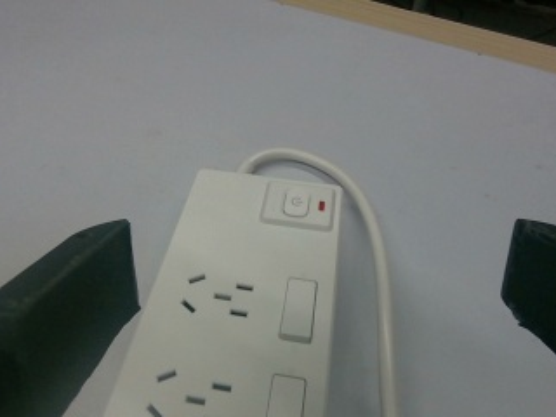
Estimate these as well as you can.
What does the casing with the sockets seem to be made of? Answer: Smooth white plastic
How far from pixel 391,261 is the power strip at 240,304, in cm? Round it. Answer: 9 centimeters
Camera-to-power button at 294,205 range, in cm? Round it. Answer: 20 centimeters
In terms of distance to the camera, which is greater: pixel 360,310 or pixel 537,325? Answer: pixel 360,310
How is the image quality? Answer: Slightly soft and grainy, with dim lighting
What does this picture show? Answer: A white power strip with its cord curving around it lies on a pale surface, between two dark gripper fingers.
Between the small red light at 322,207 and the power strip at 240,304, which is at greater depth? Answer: the small red light
